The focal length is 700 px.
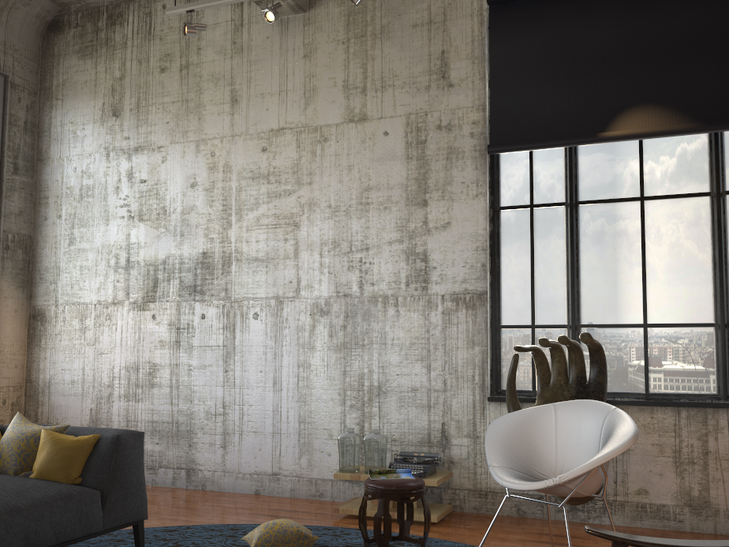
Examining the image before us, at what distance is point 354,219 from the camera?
6519 millimetres

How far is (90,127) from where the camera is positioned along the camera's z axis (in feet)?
25.7

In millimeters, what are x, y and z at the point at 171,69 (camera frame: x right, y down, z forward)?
(-2033, -2143, 7501)

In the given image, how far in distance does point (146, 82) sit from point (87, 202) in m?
1.45

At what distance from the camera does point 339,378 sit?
639 centimetres

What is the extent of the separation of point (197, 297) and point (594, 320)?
12.5 feet

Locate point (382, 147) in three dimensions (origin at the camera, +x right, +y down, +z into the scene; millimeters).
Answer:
(165, -1155, 6498)

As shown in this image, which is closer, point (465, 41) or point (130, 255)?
point (465, 41)

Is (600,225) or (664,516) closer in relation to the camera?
(664,516)

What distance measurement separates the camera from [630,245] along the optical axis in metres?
5.69

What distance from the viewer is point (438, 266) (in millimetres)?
6164

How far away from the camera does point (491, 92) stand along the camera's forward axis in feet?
20.2

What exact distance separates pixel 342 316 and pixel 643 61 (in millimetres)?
3342

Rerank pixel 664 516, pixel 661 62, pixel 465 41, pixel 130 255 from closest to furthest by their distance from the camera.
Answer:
pixel 664 516 < pixel 661 62 < pixel 465 41 < pixel 130 255

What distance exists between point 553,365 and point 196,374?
11.7ft

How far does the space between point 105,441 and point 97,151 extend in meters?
4.41

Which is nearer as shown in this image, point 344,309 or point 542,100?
point 542,100

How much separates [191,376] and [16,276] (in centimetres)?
244

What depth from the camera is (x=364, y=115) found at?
260 inches

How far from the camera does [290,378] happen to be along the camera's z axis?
6574 mm

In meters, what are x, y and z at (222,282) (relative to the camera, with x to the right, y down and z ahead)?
(-1.41, 0.09, 6.97)

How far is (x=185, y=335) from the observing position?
7063 mm

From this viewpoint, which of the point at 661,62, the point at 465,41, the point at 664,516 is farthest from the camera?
the point at 465,41
